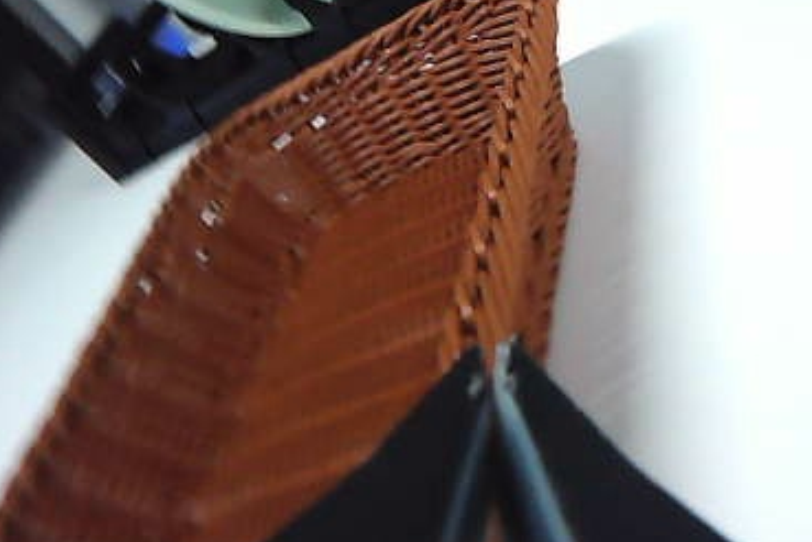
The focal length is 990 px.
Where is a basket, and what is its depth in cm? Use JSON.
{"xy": [361, 228], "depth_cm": 41.9}
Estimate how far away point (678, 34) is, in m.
0.402
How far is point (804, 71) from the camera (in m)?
0.334
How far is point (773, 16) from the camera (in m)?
0.369
